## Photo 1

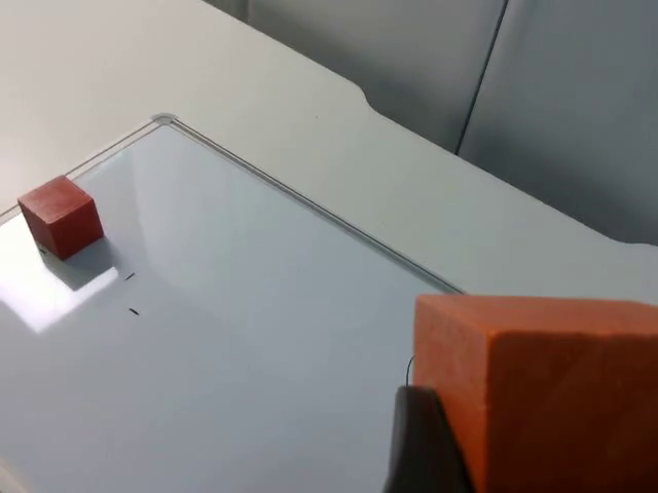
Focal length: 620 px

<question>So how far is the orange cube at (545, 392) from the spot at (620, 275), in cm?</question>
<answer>It comes to 65.2 cm.</answer>
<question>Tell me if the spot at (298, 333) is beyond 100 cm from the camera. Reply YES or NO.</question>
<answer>NO</answer>
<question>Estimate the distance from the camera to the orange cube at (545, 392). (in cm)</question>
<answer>Approximately 9.6 cm.</answer>
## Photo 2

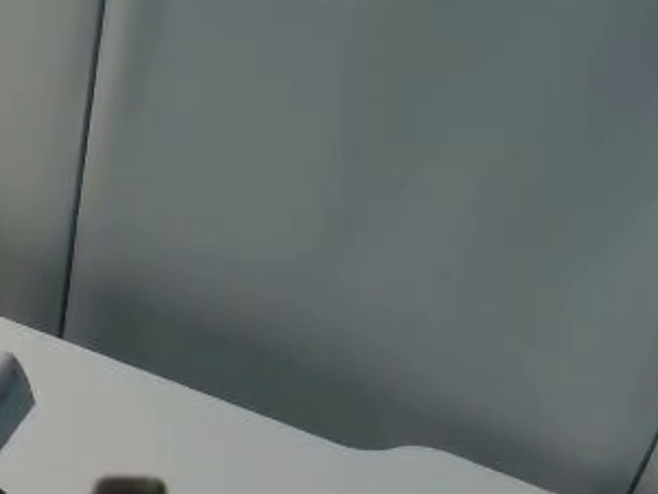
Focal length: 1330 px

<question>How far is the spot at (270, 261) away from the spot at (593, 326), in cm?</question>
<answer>Just about 20.5 cm.</answer>
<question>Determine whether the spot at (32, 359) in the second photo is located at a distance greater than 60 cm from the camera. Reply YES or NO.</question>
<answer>YES</answer>
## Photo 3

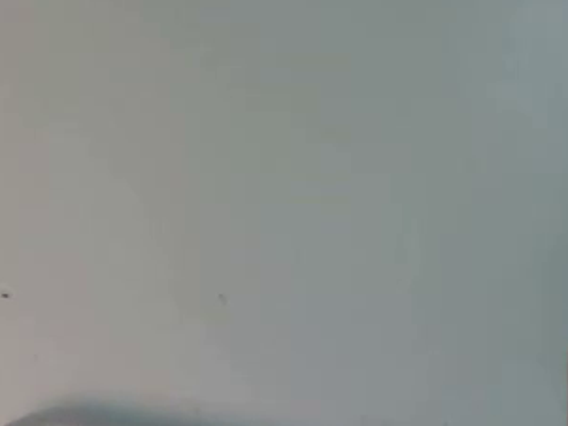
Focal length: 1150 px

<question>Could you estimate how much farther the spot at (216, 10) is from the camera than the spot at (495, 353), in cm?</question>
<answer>My estimate is 21.5 cm.</answer>
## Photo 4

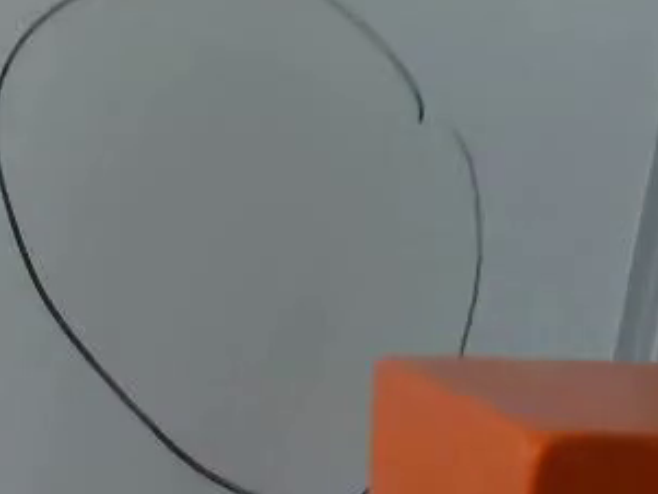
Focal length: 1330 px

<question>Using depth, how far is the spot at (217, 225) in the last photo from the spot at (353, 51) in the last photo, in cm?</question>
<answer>That's roughly 5.8 cm.</answer>
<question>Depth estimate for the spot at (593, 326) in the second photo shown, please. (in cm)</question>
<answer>It's roughly 81.6 cm from the lens.</answer>
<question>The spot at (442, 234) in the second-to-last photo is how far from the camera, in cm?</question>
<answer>Approximately 46.0 cm.</answer>
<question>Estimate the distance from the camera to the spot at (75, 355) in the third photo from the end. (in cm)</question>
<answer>85.3 cm.</answer>
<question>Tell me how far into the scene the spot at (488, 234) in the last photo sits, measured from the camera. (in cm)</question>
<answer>The spot at (488, 234) in the last photo sits about 34.5 cm away.</answer>
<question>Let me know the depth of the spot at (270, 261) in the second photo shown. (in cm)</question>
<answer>That's 86.4 cm.</answer>
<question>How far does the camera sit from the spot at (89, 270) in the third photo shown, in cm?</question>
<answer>The camera is 42.5 cm from the spot at (89, 270) in the third photo shown.</answer>
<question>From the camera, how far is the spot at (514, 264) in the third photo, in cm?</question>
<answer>I'd estimate 44.6 cm.</answer>
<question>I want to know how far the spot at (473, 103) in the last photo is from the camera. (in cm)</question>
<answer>The depth is 35.1 cm.</answer>
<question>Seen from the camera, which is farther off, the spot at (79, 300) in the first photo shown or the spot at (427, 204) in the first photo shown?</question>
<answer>The spot at (427, 204) in the first photo shown.</answer>
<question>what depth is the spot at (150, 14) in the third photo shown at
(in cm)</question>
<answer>Looks like 60.4 cm.</answer>
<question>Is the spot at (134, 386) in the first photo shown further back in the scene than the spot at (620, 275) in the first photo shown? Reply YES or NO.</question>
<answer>NO</answer>
